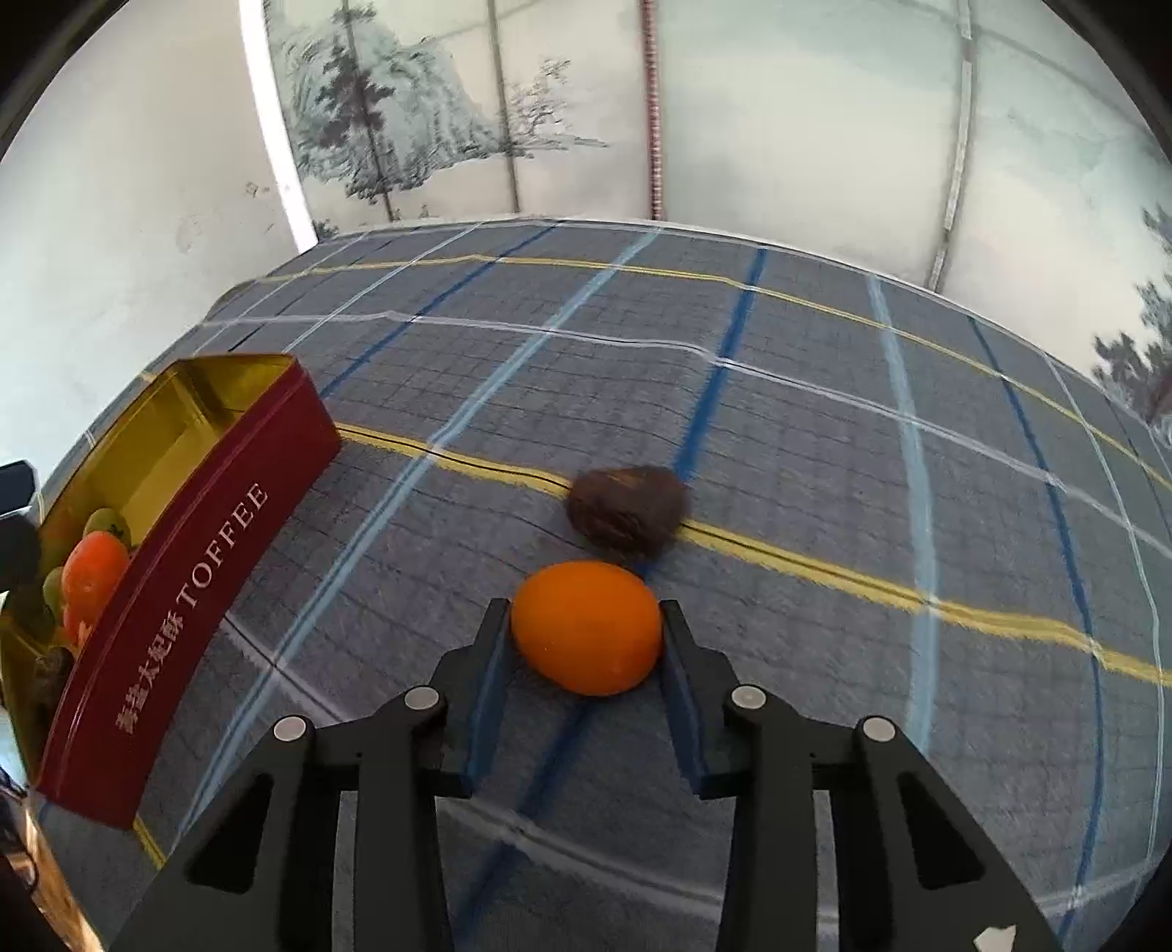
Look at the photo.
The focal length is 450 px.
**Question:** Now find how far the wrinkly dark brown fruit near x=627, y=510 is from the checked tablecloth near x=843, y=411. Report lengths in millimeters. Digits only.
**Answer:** 135

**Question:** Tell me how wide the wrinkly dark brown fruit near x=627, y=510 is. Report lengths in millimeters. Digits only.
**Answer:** 35

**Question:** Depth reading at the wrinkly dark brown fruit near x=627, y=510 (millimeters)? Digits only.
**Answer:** 127

